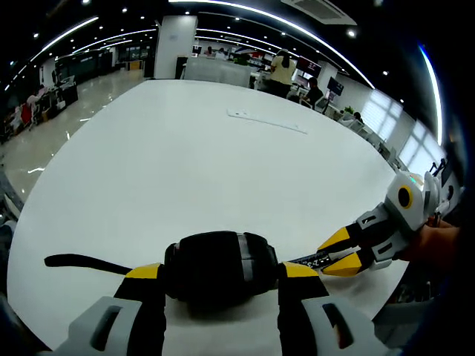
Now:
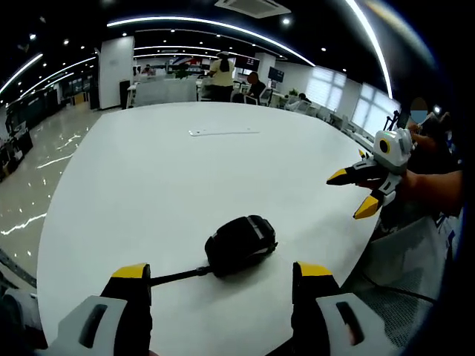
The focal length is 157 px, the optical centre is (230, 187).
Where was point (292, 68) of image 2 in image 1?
[352, 85]
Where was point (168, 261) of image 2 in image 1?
[132, 246]
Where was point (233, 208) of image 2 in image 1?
[243, 208]
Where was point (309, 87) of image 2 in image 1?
[365, 109]
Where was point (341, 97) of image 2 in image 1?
[393, 128]
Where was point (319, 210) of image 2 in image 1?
hidden
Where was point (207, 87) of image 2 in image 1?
[264, 81]
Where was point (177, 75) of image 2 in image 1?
[236, 62]
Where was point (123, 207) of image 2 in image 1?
[118, 168]
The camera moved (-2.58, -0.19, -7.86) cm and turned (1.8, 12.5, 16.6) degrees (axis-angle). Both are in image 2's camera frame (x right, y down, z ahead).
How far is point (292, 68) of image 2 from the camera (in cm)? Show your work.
Same point in image 1: (352, 85)
Lens distortion: too large to triangulate
Estimated depth ≈ 457.0 cm
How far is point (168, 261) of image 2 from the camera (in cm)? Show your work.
Same point in image 1: (132, 246)
Lens distortion: too large to triangulate
Estimated depth ≈ 19.5 cm
